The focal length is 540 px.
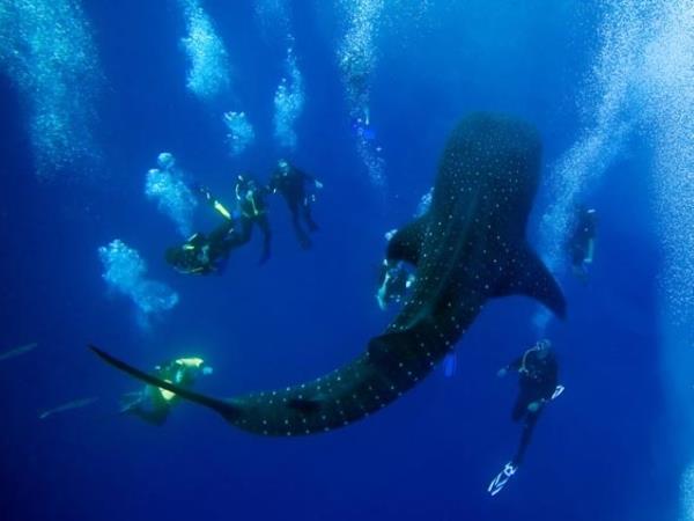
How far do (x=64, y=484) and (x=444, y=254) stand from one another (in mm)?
35945

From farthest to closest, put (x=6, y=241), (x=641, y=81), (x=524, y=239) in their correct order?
(x=6, y=241)
(x=641, y=81)
(x=524, y=239)

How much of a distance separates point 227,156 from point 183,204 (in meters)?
3.79

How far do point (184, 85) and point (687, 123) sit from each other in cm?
2344

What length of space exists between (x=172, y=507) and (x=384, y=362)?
106 feet

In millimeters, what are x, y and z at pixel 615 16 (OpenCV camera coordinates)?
(12200, -11045, 24359)

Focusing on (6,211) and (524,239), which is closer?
(524,239)

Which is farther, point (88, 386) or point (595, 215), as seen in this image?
point (88, 386)

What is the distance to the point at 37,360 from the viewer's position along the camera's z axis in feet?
98.9

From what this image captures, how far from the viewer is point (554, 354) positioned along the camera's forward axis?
463 inches

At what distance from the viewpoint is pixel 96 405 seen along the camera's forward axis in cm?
3000

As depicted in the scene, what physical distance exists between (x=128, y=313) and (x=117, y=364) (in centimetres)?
2878

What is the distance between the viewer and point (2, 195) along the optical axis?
28328 millimetres

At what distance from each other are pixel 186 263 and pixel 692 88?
24803 mm

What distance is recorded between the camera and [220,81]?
26328 mm

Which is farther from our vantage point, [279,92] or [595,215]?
[279,92]

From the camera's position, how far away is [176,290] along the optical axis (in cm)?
2688

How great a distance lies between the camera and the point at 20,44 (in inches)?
1053

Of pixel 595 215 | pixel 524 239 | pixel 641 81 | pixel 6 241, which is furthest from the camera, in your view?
pixel 6 241

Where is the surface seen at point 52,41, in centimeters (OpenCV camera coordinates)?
(-1497, -1115, 2731)

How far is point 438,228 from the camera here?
4.06 meters

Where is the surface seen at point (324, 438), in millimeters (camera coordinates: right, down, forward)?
(-1243, 9785, 29594)

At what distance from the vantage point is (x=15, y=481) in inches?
1225
